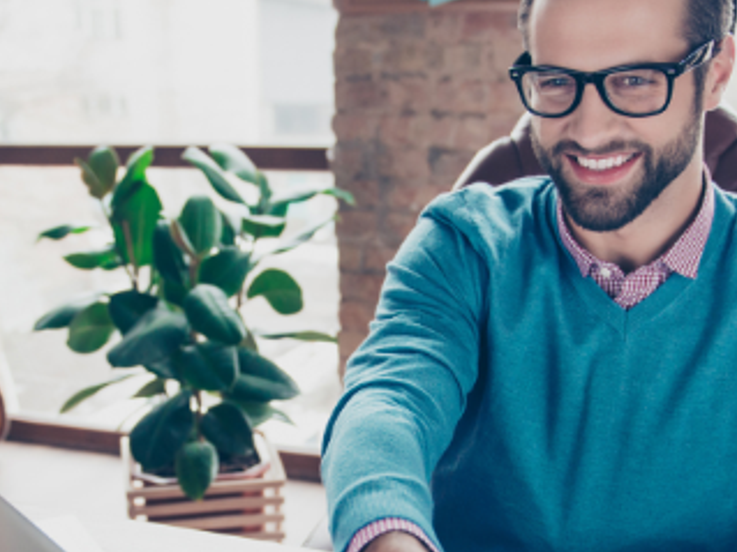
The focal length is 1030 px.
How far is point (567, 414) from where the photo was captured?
51.0 inches

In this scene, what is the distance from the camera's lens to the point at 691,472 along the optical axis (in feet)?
4.18

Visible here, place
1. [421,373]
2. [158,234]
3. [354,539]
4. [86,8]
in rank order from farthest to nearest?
[86,8] > [158,234] > [421,373] > [354,539]

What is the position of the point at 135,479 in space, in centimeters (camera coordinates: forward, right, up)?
(233, -55, -47)

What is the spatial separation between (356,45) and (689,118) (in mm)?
1432

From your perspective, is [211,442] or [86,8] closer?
[211,442]

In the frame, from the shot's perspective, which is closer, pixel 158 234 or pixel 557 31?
pixel 557 31

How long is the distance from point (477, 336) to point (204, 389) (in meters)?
0.98

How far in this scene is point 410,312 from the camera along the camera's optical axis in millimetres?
1345

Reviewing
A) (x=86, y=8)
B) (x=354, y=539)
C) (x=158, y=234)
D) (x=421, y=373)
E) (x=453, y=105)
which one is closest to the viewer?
(x=354, y=539)

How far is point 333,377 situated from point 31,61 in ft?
4.56

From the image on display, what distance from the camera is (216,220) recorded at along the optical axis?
7.40 feet

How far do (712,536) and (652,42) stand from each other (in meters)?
0.62

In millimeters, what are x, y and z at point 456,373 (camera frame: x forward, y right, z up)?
(1285, 107, -122)

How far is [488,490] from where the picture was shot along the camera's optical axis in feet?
4.34

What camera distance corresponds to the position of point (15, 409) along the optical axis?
3.41 m

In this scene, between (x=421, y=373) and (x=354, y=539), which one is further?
(x=421, y=373)

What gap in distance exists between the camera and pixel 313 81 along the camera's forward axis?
296 cm

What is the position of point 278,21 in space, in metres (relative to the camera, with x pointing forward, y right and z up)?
(2.98, -0.26, 0.72)

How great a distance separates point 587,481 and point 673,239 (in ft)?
1.12

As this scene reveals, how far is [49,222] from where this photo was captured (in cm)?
328

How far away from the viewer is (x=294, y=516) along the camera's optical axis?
9.33 feet

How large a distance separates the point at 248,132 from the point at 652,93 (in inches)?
72.5
